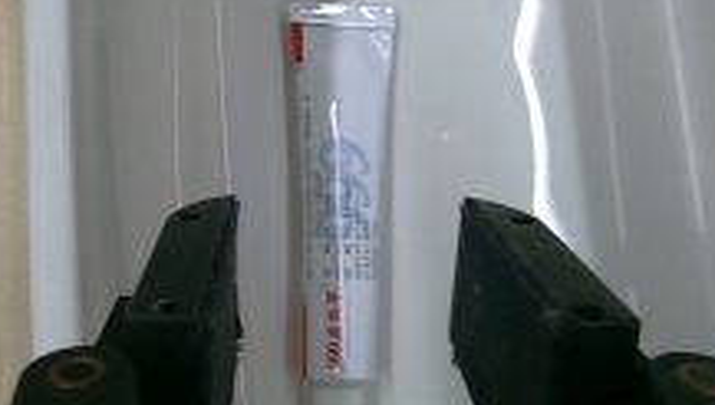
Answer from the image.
more distant: the white plastic bin seen at (x=650, y=54) or the spot at (x=107, y=363) = The white plastic bin seen at (x=650, y=54).
sensor-to-white toothpaste tube seen at (x=341, y=186) distance = 22.1 cm.
range the white plastic bin seen at (x=650, y=54) to the white toothpaste tube seen at (x=341, y=186) = 11.5 cm.
the spot at (x=624, y=317) / the spot at (x=538, y=245) distance = 1.7 cm.
